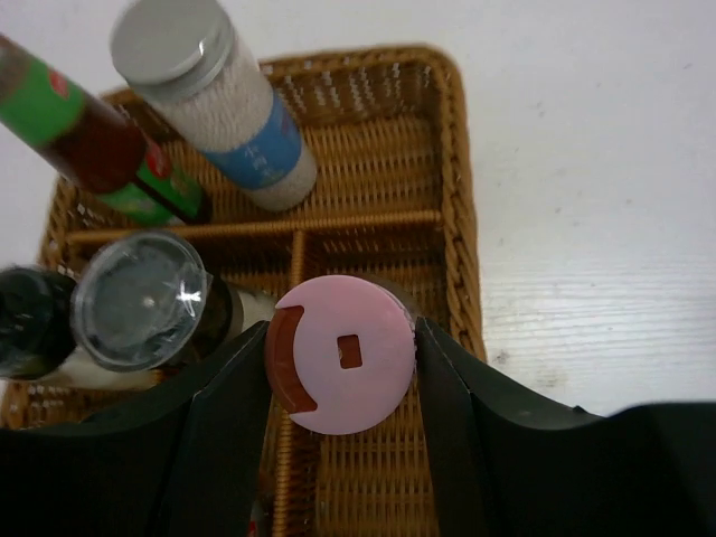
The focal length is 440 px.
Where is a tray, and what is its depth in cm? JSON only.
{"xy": [378, 112], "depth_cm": 33.0}
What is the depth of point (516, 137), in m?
0.323
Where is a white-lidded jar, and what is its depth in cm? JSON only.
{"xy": [180, 53], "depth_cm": 19.6}
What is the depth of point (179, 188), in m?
0.304
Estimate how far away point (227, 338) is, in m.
0.213
